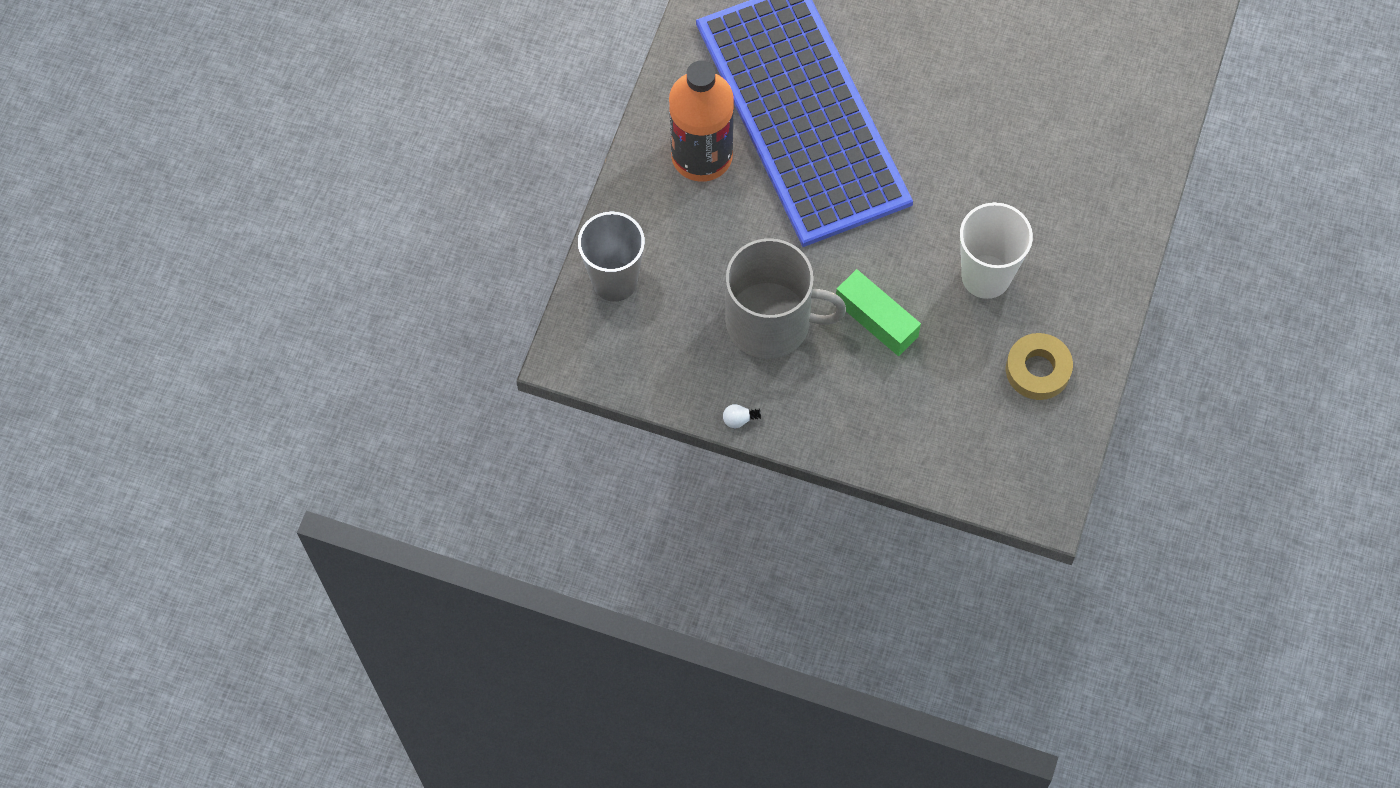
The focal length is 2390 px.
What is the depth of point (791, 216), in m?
2.579
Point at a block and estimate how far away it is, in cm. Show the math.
Position in the image: (878, 313)
Edge pixels: (843, 283), (912, 342)
Apparent size = √((912 - 843)² + (342 - 283)²) = 91 px
Physical size ≈ 9.7 cm
Distance = focal length × physical size / apparent size = 2390 × 9.7 / 91 = 254.8 cm
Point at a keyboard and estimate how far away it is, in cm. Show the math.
Position in the image: (804, 116)
Edge pixels: (751, 138), (855, 88)
Apparent size = √((855 - 751)² + (138 - 88)²) = 115 px
Physical size ≈ 12.9 cm
Distance = focal length × physical size / apparent size = 2390 × 12.9 / 115 = 268.1 cm
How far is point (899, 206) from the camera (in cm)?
258.4
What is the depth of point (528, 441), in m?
3.150
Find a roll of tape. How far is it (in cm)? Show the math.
Position in the image: (1047, 351)
Edge pixels: (1008, 356), (1069, 376)
Apparent size = √((1069 - 1008)² + (376 - 356)²) = 64 px
Physical size ≈ 6.8 cm
Distance = focal length × physical size / apparent size = 2390 × 6.8 / 64 = 253.9 cm
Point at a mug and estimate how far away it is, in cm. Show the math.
Position in the image: (773, 299)
Edge pixels: (740, 248), (801, 342)
Apparent size = √((801 - 740)² + (342 - 248)²) = 112 px
Physical size ≈ 11.8 cm
Distance = focal length × physical size / apparent size = 2390 × 11.8 / 112 = 251.8 cm
